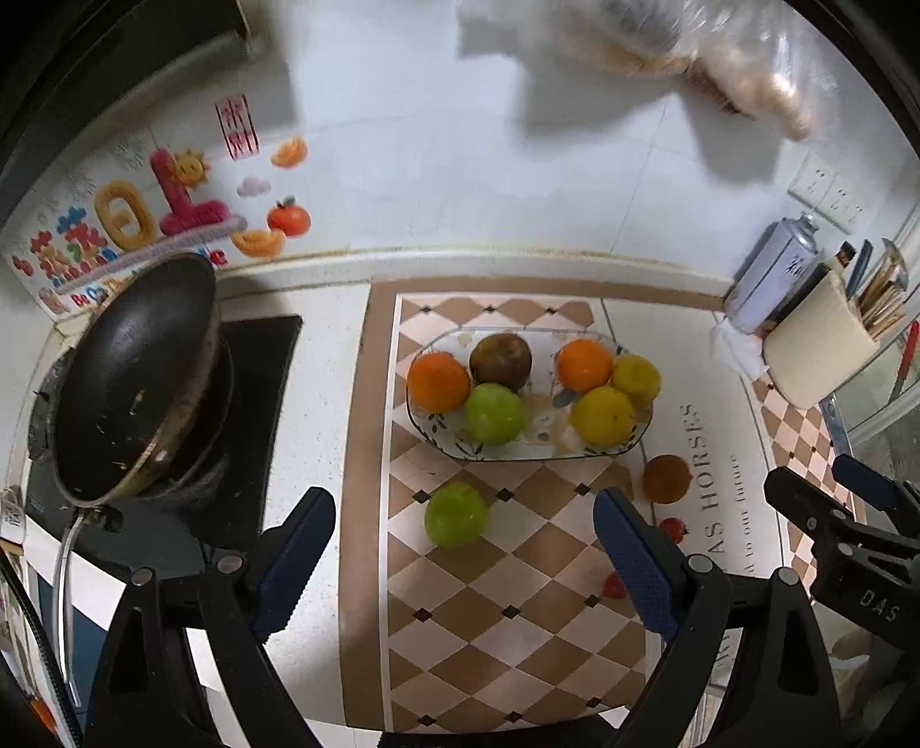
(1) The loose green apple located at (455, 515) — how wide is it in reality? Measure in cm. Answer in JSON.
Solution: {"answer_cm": 6.0}
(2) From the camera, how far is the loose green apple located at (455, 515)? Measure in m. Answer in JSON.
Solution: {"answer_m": 0.291}
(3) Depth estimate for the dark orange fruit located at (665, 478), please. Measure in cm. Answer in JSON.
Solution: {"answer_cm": 31.3}
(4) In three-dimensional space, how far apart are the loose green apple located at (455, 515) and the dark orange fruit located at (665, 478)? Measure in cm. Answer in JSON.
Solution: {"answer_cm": 21.7}
